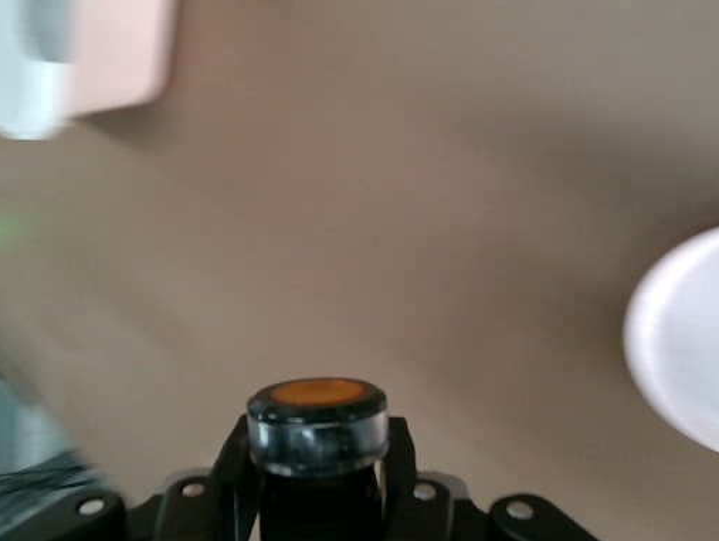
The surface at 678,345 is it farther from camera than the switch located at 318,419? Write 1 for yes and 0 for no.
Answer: 1
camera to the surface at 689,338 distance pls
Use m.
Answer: ~0.402 metres.
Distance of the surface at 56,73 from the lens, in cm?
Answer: ~42.9 centimetres.
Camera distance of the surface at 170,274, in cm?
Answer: ~67.3 centimetres.
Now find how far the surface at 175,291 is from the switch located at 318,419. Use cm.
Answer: ~59.9 centimetres.
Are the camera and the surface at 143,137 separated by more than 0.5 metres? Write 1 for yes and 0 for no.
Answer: 1
